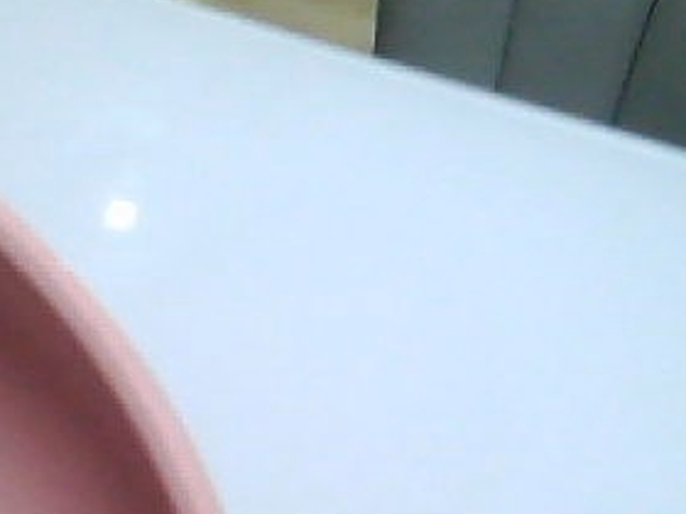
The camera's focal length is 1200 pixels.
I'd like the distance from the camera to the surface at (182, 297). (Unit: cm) ~51.2 centimeters
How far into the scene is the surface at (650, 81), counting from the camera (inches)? ~44.8 inches
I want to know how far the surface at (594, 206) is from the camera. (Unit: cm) ~61.2 centimeters
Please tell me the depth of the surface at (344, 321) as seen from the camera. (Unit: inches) ~20.1 inches
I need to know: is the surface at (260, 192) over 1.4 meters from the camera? no
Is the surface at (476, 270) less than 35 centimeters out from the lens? no
